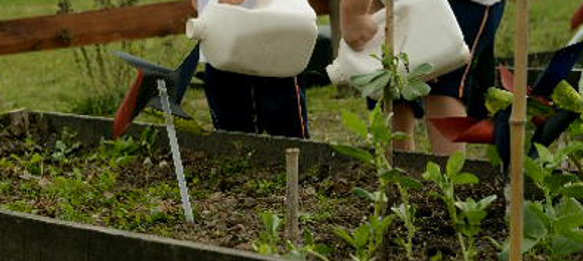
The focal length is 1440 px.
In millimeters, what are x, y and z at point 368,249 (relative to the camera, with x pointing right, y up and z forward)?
(165, -258, 3118)

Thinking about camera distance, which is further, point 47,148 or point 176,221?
point 47,148

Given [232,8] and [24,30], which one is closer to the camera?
[232,8]

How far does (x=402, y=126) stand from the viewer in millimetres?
4544

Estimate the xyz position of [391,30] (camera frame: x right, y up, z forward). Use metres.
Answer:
(0.21, 0.21, 3.07)

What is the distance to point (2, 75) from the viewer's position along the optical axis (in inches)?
329

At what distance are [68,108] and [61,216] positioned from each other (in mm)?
3080

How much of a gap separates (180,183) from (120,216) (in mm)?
223

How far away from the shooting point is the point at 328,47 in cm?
774

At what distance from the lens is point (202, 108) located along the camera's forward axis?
7064 millimetres

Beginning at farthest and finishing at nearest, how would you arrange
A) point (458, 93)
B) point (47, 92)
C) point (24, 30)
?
point (47, 92) → point (24, 30) → point (458, 93)

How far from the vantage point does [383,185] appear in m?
2.97

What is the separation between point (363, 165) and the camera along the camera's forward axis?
4.21m

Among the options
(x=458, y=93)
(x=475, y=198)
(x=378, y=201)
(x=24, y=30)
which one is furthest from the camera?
(x=24, y=30)

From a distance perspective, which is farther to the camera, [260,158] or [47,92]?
[47,92]

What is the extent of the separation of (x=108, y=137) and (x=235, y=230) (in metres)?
1.52

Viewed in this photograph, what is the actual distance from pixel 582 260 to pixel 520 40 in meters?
0.78

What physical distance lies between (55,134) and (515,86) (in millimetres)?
2999

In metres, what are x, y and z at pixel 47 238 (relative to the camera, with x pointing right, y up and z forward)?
(-0.57, -0.25, 3.37)

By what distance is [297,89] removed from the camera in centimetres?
467

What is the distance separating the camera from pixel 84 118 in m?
5.09

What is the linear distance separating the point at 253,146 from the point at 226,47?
38cm

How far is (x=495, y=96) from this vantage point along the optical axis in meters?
2.84
